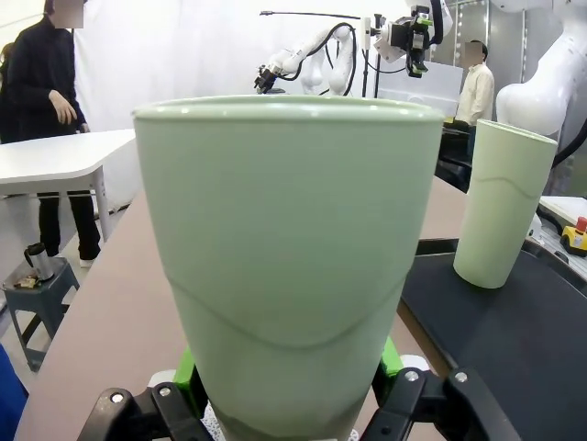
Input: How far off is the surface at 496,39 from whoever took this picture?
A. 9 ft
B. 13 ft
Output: A.
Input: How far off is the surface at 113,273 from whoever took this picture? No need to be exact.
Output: 1 ft
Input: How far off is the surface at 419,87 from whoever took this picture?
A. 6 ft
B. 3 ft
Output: A.
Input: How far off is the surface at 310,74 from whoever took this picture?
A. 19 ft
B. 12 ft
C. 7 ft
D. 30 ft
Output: C.
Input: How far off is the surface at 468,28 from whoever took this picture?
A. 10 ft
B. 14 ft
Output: A.
